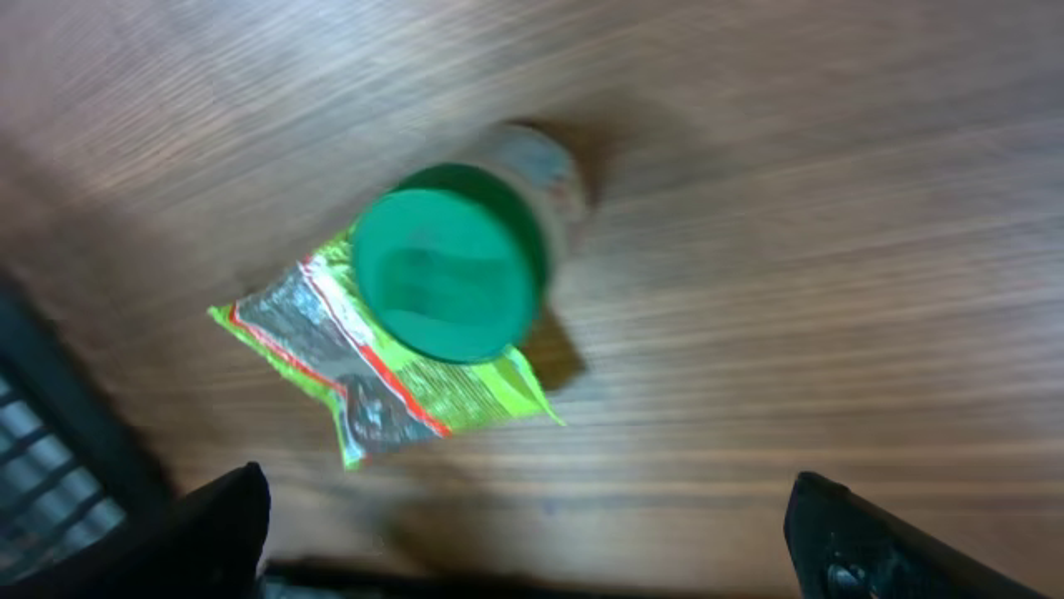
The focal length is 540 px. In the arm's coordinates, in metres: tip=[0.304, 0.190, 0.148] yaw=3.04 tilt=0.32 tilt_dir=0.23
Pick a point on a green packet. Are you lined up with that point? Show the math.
Green packet: pixel (401, 398)
Spot straight below the gripper: (643, 196)
Gap right in the image ~ -0.114 m
Gap up in the image ~ -0.118 m
Image right, in the arm's axes = (cos(yaw), sin(yaw)) = (cos(3.04), sin(3.04)) = (-0.995, 0.101)
Image up, in the arm's axes = (-sin(yaw), cos(yaw)) = (-0.101, -0.995)
Move = gap right * image right + gap up * image up = -0.114 * (-0.995, 0.101) + (-0.118) * (-0.101, -0.995) = (0.125, 0.106) m
Goal = tip + move = (0.304, 0.190) + (0.125, 0.106) = (0.429, 0.296) m
Length of the move = sqrt(0.125**2 + 0.106**2) = 0.164 m
Lined up (within 0.02 m)? 0.164 >= 0.02, so no
